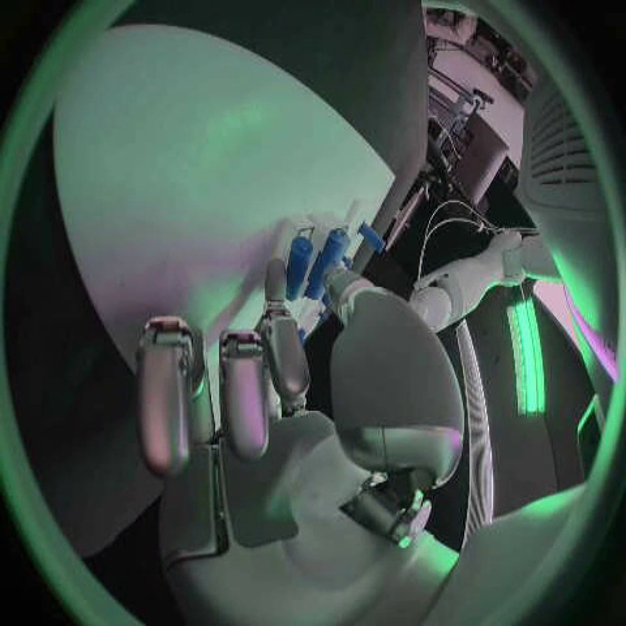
Operator: I'd like the distance from the camera to point (x=380, y=146). Tell me briefly.
Robot: I'd estimate 6.0 in.
Operator: Now find how far point (x=429, y=163) is from point (x=329, y=192). Tell me briefly.
Robot: Straight line: 29.9 in.
Operator: Is the separation between point (x=309, y=248) and the camera under 2 in?
Robot: nope
Operator: For this image, determine the depth of point (x=208, y=254). Tell me briefly.
Robot: Approximately 3.1 in.
Operator: Assess if point (x=294, y=163) is at a larger distance from the camera than point (x=329, y=192).
Robot: nope
Operator: Point (x=380, y=146) and point (x=309, y=248): distance? Tell me briefly.
Robot: 5.6 in
